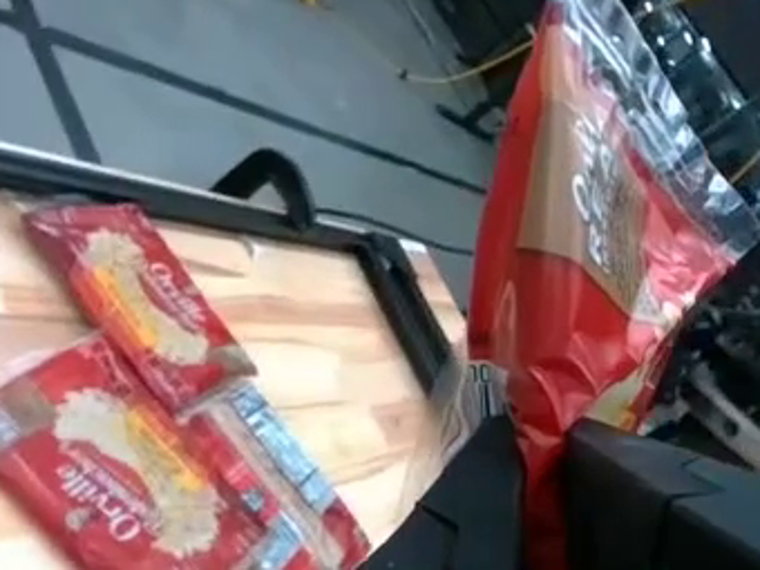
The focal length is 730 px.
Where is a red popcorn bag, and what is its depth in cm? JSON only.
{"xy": [97, 242], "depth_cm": 49.9}
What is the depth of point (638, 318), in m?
0.114
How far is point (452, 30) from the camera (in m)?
5.606
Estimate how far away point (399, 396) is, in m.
0.747
